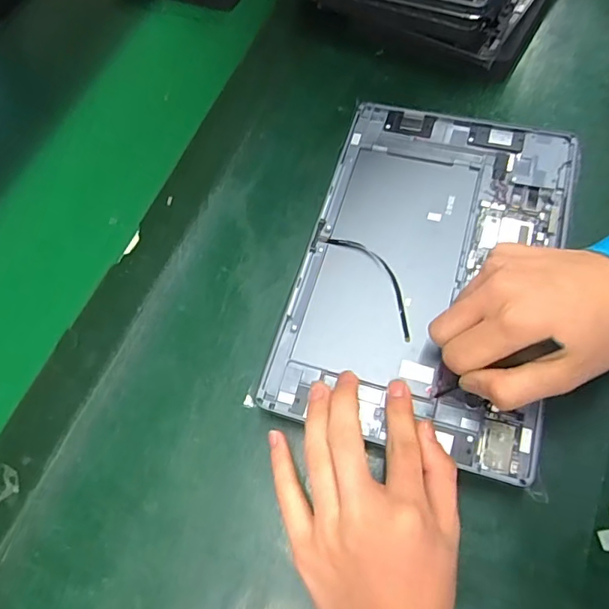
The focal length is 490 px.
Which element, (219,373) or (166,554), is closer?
(166,554)

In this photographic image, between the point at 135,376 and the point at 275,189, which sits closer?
the point at 135,376

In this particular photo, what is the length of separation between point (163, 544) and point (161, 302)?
16.4 cm

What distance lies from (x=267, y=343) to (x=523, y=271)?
0.569 ft

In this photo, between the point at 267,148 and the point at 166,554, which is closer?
the point at 166,554

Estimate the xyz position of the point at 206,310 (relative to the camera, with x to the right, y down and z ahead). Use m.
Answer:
(-0.073, 0.005, 0.364)

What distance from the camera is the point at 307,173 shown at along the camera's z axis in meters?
0.408

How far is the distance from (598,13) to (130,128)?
433 mm

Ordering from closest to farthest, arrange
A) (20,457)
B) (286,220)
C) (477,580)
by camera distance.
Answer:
(477,580) → (20,457) → (286,220)

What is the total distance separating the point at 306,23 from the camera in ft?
1.566

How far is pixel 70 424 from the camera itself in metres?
0.334

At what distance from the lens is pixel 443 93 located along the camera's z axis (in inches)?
16.84

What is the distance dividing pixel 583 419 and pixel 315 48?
0.386 meters

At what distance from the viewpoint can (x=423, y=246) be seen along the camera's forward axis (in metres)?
0.345

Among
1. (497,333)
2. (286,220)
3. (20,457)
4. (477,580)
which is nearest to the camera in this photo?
(497,333)

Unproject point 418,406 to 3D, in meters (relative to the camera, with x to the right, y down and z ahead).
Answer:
(0.069, 0.062, 0.298)

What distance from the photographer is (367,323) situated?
1.064ft

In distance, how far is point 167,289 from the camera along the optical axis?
1.215 ft

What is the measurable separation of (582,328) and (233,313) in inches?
8.86

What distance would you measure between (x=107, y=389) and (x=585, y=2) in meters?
0.523

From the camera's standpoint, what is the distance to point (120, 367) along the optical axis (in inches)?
13.71

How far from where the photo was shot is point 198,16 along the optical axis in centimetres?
50.6

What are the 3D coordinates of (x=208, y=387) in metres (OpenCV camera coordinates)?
(-0.066, 0.057, 0.339)
